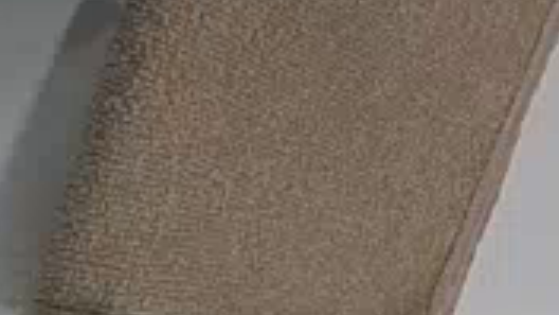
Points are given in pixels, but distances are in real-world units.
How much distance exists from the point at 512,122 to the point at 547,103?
0.130 feet

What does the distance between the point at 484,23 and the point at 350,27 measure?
0.195 ft

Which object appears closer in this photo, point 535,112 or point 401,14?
point 401,14

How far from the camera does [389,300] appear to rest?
0.840 feet

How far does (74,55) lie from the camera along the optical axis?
0.631 feet

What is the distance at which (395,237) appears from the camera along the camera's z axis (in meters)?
0.248

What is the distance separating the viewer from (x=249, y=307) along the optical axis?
22.5 cm

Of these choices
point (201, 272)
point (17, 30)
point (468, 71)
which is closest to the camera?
point (17, 30)

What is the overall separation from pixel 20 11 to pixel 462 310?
209 millimetres

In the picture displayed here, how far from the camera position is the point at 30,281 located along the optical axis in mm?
200

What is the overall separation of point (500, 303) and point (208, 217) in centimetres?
16.5

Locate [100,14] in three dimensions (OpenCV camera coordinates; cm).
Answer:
(-4.7, -3.8, 19.3)

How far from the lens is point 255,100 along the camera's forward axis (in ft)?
0.677

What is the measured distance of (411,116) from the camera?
0.779 feet

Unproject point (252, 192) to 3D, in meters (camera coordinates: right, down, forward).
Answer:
(-0.007, 0.011, 0.215)

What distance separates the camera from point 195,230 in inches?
8.19

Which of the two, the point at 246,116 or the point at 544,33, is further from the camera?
the point at 544,33

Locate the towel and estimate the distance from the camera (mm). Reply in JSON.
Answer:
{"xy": [312, 93], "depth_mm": 215}
